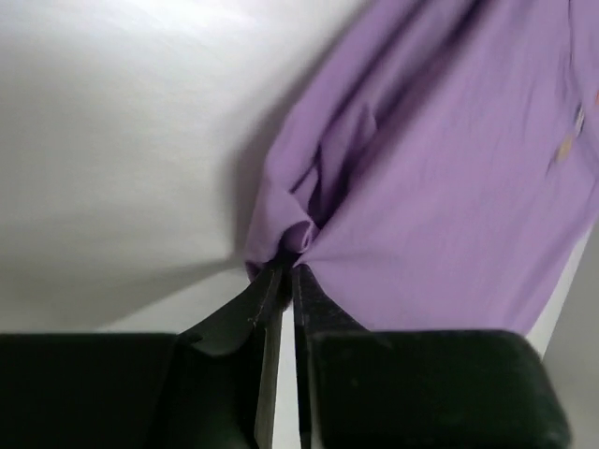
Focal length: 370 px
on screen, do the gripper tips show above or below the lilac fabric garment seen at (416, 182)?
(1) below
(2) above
(1)
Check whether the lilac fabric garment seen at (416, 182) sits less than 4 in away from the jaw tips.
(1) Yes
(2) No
(1)
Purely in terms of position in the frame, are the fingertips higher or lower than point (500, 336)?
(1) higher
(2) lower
(1)
